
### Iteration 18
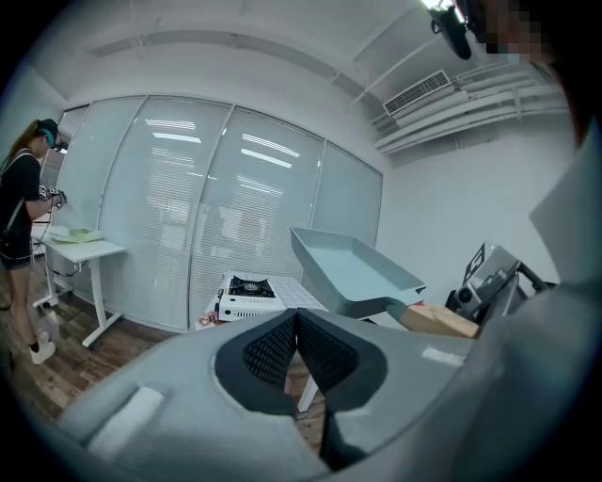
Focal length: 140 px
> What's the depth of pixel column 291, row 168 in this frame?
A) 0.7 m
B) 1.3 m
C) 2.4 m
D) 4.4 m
B
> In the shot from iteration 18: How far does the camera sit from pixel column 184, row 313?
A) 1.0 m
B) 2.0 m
A

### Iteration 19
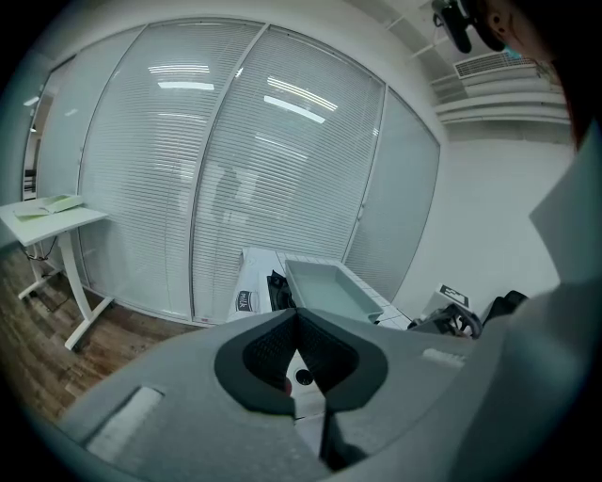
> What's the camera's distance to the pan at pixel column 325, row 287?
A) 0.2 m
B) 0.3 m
B
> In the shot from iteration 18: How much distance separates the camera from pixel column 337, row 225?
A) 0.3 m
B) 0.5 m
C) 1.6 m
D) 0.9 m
C
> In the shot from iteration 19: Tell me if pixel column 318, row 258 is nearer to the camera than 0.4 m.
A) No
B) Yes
A
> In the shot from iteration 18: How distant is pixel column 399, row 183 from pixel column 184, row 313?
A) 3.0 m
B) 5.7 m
A
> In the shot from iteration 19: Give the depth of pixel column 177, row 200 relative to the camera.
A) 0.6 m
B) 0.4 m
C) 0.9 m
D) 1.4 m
A
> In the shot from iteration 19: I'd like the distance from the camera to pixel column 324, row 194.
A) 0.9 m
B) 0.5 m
A
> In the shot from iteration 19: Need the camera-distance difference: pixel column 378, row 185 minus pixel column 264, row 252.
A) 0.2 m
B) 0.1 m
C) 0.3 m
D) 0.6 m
A
